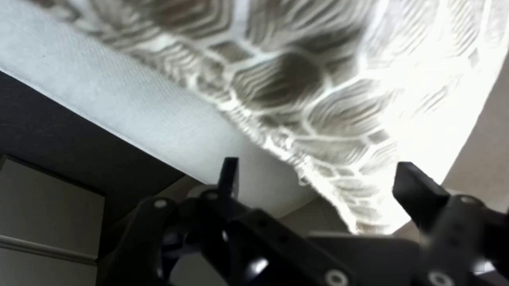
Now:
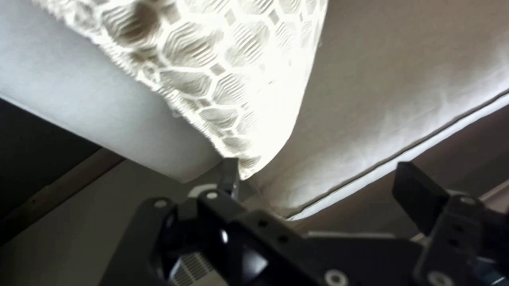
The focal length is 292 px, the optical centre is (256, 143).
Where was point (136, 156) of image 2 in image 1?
hidden
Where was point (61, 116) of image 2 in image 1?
[162, 152]
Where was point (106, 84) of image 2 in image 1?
[207, 119]
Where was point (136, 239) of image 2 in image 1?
on the gripper
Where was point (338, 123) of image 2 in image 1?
[487, 172]
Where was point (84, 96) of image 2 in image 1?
[185, 132]
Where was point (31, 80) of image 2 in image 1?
[139, 117]
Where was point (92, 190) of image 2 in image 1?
hidden
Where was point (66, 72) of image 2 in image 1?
[170, 108]
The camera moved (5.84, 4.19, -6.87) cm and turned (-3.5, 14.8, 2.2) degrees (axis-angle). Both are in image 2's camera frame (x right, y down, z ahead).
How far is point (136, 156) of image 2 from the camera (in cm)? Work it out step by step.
In image 1: hidden, so can't triangulate
Estimated depth ≈ 66.2 cm
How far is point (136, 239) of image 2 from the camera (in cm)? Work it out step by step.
In image 1: it moves with the camera, so can't triangulate
Estimated depth ≈ 8.9 cm
